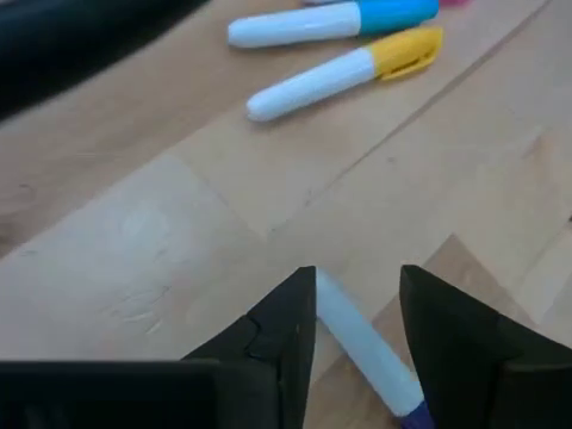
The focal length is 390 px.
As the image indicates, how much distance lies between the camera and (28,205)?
118 mm

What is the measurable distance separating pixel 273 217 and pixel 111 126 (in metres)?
0.059

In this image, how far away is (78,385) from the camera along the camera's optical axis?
3.7 cm

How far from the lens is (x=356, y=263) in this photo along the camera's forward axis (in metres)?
0.128

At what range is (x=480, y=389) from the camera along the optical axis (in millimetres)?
60

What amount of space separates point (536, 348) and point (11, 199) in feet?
0.442

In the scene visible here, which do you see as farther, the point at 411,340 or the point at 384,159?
the point at 384,159

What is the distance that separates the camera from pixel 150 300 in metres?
0.115

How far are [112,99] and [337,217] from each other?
0.272 feet

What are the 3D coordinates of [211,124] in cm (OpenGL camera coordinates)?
(-2.5, 3.0, -13.4)

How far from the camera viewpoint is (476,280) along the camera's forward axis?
0.437 ft

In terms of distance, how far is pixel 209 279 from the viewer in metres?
0.120

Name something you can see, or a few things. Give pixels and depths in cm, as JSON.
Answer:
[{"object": "purple-capped marker", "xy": [362, 356], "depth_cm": 11.0}]

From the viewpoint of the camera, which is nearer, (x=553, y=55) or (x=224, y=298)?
(x=224, y=298)

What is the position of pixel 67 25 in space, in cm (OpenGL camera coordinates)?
(-7.2, 6.3, -13.6)

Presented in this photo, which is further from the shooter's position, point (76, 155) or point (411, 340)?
point (76, 155)

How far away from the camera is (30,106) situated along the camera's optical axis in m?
0.126

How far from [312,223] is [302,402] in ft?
0.198
